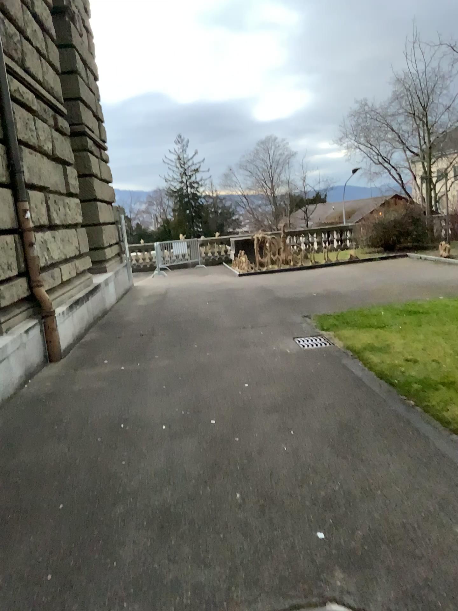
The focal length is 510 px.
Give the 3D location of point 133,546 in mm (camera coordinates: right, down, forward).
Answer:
(-461, 1210, 2482)

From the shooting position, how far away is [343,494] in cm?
282

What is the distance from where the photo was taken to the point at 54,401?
467cm

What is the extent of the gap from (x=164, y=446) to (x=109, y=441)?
0.43 metres

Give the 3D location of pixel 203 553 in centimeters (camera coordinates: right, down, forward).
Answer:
(-12, 120, 240)

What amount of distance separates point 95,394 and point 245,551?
2.77 metres

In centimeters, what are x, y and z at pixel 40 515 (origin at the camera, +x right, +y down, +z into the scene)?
(-103, 119, 279)

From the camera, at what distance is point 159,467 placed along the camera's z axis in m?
3.28

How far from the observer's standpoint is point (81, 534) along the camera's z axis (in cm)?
259

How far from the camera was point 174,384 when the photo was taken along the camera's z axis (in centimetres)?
496

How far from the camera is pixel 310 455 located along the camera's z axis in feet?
10.9

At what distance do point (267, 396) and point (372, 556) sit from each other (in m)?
2.23

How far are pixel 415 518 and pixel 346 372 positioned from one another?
2.45 m

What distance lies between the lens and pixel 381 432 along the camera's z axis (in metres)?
3.57

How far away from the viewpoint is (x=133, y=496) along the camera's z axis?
2.94 meters

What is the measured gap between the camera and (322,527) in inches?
99.6
